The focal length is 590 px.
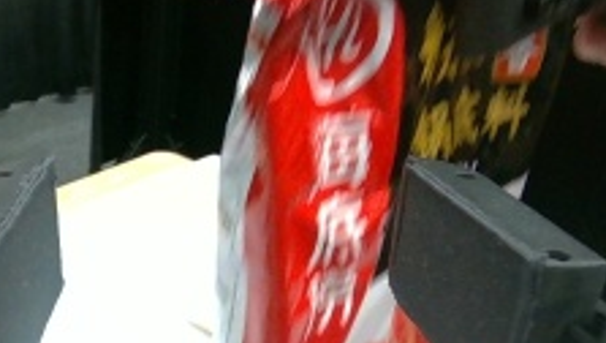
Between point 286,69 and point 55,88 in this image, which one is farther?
point 55,88

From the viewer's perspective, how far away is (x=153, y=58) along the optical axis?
4.673 feet

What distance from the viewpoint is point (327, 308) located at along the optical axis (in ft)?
0.496

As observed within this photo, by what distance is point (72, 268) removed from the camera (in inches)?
17.06

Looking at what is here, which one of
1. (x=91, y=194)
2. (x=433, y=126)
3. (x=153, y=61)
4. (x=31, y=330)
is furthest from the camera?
(x=153, y=61)

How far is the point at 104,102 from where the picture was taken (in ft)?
4.863

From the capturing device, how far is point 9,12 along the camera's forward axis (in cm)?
221.3

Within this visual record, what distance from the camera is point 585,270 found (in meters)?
0.078

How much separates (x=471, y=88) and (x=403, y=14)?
4.7cm

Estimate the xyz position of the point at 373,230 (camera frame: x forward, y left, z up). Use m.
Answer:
(0.155, -0.017, -0.015)

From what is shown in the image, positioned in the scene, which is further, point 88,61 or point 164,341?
point 88,61

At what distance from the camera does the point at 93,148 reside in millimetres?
1549

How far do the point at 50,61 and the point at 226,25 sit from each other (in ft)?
4.611

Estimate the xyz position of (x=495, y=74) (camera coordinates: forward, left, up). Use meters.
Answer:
(0.199, -0.058, 0.029)

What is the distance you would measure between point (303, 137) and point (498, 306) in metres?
0.066

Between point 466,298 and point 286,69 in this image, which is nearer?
point 466,298

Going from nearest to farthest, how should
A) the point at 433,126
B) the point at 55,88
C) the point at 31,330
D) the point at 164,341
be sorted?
the point at 31,330, the point at 433,126, the point at 164,341, the point at 55,88

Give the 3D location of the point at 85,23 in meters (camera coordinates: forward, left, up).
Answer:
(2.545, 0.961, 0.659)

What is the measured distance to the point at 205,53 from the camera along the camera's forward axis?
1.430 m

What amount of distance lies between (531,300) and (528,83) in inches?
5.96

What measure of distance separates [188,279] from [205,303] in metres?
0.043

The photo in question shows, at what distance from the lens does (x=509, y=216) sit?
90mm

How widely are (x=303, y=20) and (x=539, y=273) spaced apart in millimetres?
79
